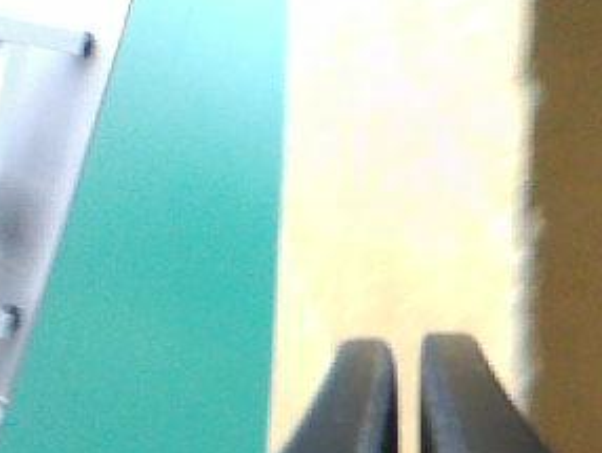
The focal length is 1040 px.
the spot at pixel (182, 352) depth	0.55m
d(the spot at pixel (257, 53), the spot at pixel (179, 403))	0.18m
the spot at pixel (257, 53) distance from lens	0.52m
measured depth of the spot at pixel (179, 403)	0.54m
depth reading for the spot at pixel (209, 352)	0.53m
the spot at pixel (34, 251) or the spot at pixel (125, 420) in front	the spot at pixel (125, 420)
